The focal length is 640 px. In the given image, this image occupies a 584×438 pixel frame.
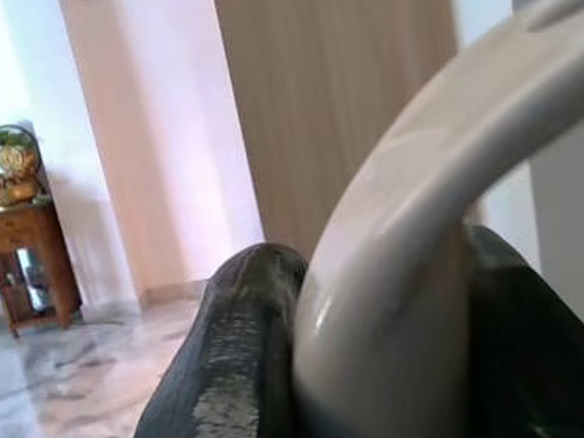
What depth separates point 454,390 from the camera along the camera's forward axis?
63mm

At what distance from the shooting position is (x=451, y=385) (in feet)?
0.206

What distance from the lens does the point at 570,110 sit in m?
0.103

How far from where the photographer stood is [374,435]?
0.063 m
